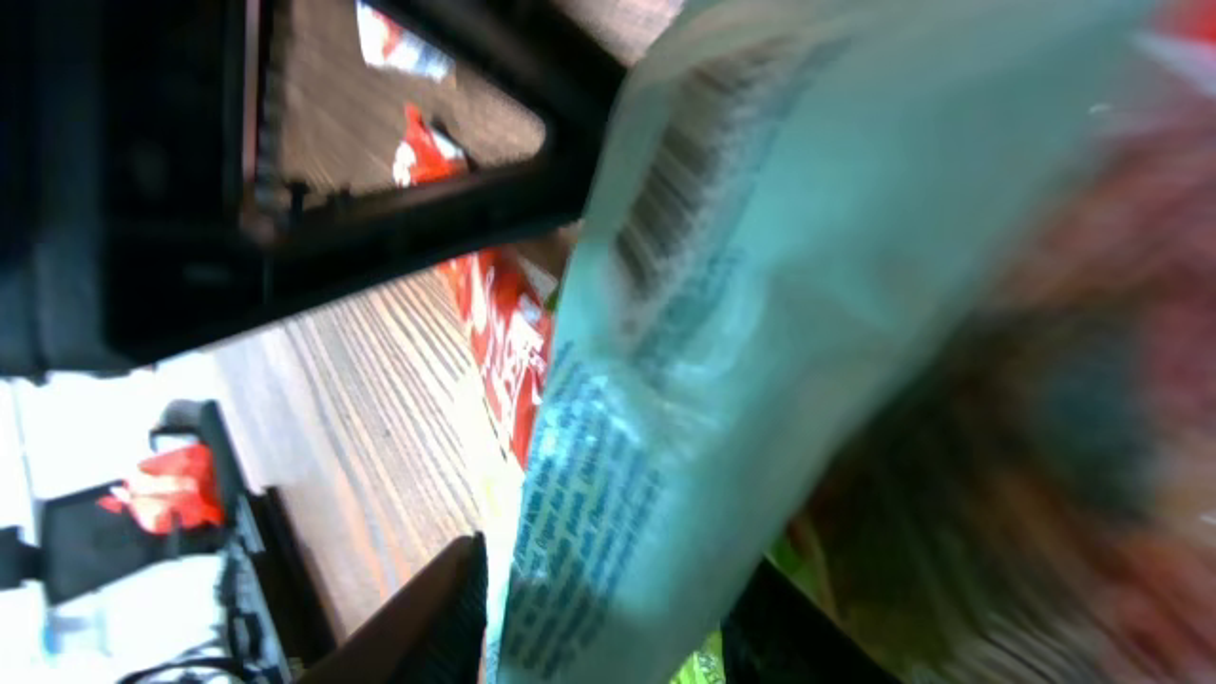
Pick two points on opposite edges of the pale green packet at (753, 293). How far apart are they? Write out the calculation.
True size: about 4.7 cm
Edges: (597, 176), (887, 395)
Size in pixels = sqrt((887 - 597)^2 + (395 - 176)^2) = 363 px
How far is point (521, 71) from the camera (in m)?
0.084
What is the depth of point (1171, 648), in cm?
7.8
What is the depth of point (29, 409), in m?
2.153
